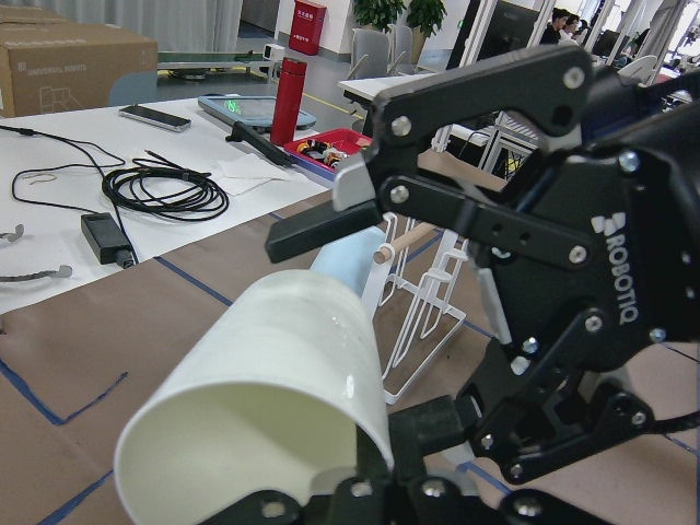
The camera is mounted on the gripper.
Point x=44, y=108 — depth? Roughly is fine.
about 253 centimetres
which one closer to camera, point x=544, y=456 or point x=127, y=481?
point x=127, y=481
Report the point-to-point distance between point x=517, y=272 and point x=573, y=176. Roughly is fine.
about 3 centimetres
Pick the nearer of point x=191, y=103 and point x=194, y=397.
point x=194, y=397
